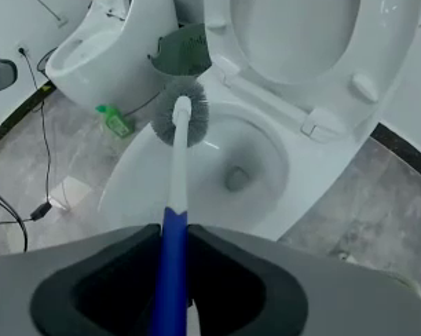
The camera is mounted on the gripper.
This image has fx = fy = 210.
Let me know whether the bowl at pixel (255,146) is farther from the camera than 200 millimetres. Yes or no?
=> Yes
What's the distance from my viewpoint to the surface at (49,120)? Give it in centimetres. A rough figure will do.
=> Roughly 110 centimetres
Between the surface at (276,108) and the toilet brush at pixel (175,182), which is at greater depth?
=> The surface at (276,108)
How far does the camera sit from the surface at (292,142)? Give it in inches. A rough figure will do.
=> Roughly 16 inches
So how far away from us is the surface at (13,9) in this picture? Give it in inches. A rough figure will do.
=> Roughly 27 inches
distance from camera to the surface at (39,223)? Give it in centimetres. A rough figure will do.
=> Roughly 84 centimetres
